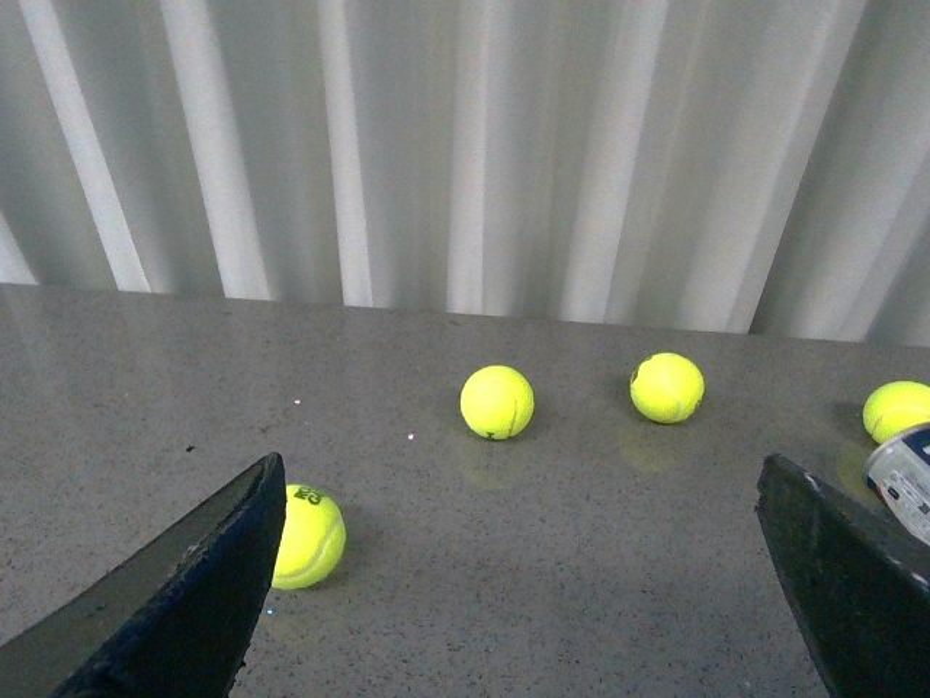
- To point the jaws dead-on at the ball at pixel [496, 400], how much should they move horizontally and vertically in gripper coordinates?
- It's 2 cm right and 22 cm down.
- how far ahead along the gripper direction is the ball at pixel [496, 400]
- Around 34 cm forward.
